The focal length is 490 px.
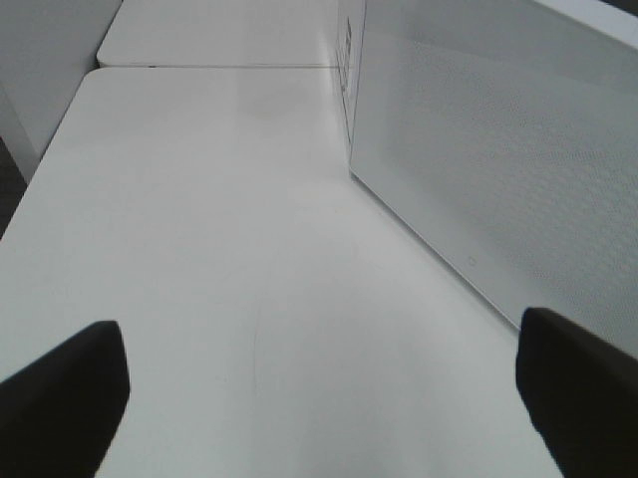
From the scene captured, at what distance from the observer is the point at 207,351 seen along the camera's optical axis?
1.317ft

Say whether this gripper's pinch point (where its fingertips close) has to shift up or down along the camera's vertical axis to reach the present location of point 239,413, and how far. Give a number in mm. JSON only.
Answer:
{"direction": "down", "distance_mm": 114}

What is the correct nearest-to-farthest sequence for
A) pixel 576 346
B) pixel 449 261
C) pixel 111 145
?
pixel 576 346 → pixel 449 261 → pixel 111 145

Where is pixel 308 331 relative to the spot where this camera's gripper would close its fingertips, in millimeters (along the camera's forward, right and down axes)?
(295, -7, 65)

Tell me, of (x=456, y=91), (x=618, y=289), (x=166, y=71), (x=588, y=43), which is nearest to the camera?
(x=588, y=43)

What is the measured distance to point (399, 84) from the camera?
424 mm

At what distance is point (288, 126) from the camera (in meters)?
0.61

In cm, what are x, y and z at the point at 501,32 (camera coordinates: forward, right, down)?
(31.9, 11.9, -11.9)

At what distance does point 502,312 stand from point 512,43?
227mm

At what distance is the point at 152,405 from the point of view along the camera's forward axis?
0.37m

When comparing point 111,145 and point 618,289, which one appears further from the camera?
point 111,145

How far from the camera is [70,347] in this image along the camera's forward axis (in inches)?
4.02

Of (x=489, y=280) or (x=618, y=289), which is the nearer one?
(x=618, y=289)

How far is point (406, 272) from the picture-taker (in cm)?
46.2

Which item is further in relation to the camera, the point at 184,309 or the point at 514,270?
the point at 184,309

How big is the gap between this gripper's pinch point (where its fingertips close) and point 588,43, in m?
0.25

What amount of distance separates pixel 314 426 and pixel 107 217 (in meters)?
0.30

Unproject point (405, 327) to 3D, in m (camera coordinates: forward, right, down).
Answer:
(0.421, 0.075, 0.094)

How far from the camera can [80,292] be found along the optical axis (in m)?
0.44

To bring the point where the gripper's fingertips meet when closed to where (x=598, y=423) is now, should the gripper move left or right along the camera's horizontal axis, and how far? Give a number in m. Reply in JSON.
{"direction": "right", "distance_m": 0.051}

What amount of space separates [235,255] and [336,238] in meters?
0.10

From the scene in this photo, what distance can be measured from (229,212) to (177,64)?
313 mm

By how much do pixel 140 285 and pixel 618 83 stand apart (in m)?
0.39

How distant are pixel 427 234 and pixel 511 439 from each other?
0.622 ft

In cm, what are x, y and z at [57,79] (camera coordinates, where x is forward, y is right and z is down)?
(60.7, -31.7, -16.9)

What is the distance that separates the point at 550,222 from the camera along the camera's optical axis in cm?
34.4

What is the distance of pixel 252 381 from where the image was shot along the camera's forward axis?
1.260 ft
